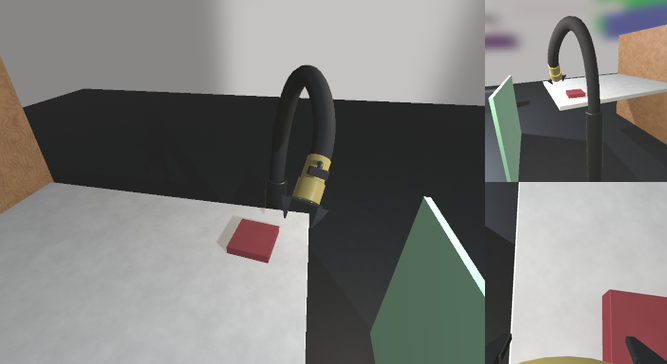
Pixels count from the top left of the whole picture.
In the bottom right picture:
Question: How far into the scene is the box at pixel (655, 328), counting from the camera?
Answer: 0.25 meters

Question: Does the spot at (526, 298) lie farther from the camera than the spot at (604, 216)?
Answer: no

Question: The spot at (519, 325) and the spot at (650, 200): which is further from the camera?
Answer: the spot at (650, 200)

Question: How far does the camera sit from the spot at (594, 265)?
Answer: 0.29 meters

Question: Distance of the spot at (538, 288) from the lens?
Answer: 0.26 meters

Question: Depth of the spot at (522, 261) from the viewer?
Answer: 0.27 meters

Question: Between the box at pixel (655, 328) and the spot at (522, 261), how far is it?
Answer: 0.18 meters

